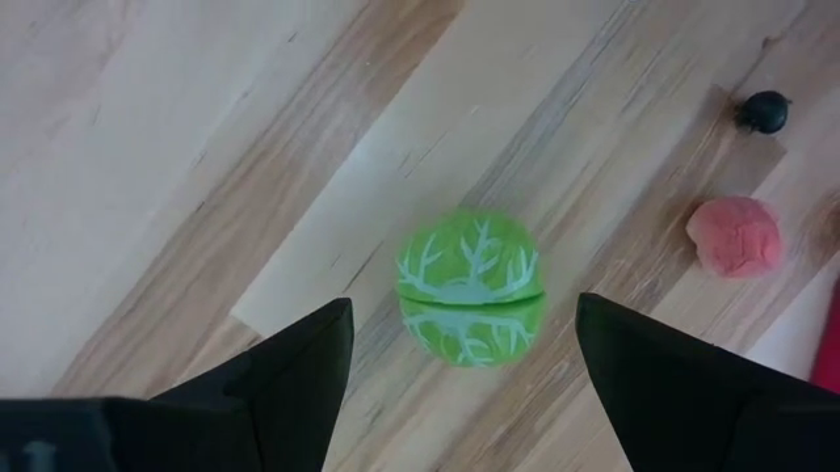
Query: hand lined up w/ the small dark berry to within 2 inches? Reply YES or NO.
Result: NO
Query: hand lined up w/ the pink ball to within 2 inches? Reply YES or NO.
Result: NO
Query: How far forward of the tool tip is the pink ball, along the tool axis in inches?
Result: 1.9
